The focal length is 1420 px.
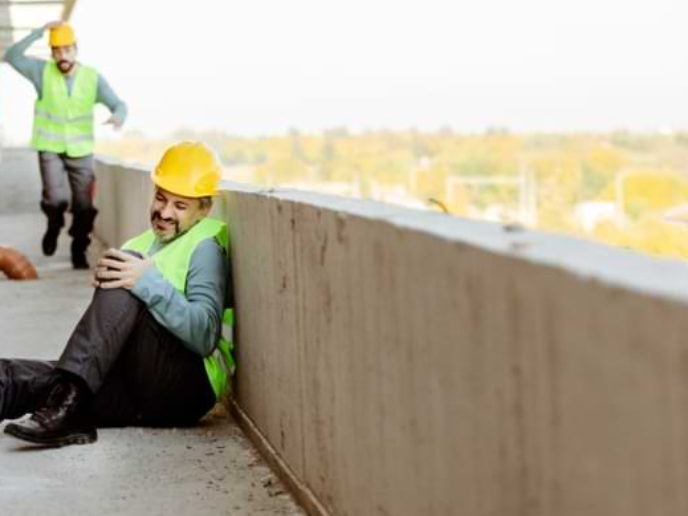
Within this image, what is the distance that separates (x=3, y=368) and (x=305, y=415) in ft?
4.57

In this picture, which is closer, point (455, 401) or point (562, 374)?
point (562, 374)

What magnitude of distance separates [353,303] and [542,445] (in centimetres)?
121

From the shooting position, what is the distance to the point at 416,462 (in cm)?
284

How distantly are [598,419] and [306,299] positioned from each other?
1.99 metres

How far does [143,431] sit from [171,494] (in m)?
0.90

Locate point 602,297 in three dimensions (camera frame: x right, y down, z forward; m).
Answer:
(0.34, 0.05, 1.93)

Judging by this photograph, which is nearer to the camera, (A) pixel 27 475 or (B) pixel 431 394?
(B) pixel 431 394

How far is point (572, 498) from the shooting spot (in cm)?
208

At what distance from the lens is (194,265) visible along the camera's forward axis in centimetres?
500

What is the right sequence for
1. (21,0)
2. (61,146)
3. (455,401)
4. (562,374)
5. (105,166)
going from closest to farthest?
(562,374), (455,401), (61,146), (105,166), (21,0)

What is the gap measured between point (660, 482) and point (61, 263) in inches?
412

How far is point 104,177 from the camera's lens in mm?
13858

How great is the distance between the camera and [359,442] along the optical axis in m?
3.33

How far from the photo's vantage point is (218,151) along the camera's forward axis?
5672 millimetres

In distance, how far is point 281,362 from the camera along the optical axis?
435 centimetres

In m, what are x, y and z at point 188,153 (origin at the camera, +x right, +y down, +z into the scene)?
(-0.59, -0.40, 5.34)

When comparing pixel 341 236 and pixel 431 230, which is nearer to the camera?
pixel 431 230

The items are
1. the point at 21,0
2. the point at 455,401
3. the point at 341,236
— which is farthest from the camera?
the point at 21,0

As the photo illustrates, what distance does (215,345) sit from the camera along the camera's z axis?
196 inches

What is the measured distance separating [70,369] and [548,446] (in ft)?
9.54

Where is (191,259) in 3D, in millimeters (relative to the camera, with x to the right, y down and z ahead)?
(-542, 5, 5016)

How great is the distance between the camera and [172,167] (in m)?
5.26
